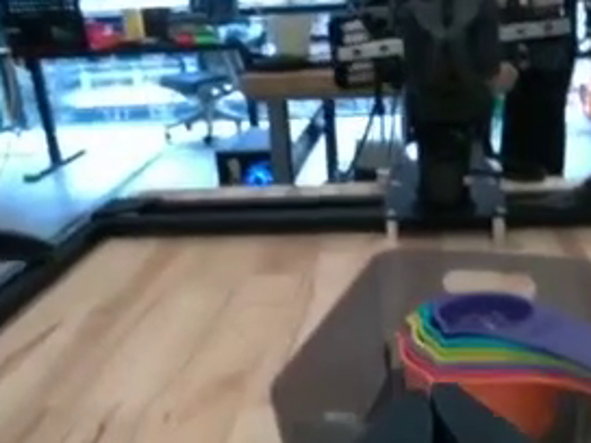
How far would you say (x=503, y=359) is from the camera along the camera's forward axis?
321 millimetres

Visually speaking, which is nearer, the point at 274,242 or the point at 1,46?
the point at 274,242

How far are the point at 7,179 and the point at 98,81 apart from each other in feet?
2.42

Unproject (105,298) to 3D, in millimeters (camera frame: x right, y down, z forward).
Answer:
(-164, 68, 624)

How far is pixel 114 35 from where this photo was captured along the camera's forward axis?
377.6 centimetres

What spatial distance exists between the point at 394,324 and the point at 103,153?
12.888 ft

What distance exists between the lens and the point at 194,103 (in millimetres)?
4065

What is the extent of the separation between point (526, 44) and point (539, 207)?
0.766 feet

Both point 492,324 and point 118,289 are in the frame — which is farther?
point 118,289

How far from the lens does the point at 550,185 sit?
2.597 feet

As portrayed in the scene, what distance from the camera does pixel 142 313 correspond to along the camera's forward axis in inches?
23.08

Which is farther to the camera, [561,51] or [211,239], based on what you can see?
[211,239]

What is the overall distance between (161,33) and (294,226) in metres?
3.20

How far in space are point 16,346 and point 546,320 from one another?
0.40m

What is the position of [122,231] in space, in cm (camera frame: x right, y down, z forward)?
(-18.8, 1.3, 79.6)

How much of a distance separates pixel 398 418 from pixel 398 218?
0.64 m

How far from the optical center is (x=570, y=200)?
0.72 meters

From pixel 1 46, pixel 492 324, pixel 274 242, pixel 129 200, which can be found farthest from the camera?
pixel 1 46

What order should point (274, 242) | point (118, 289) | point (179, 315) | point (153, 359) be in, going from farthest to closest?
point (274, 242) → point (118, 289) → point (179, 315) → point (153, 359)

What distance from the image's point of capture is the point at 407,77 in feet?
1.78

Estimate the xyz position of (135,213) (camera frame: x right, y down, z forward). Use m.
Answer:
(-0.178, -0.007, 0.818)

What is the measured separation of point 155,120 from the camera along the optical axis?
13.541ft

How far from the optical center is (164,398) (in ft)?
1.48
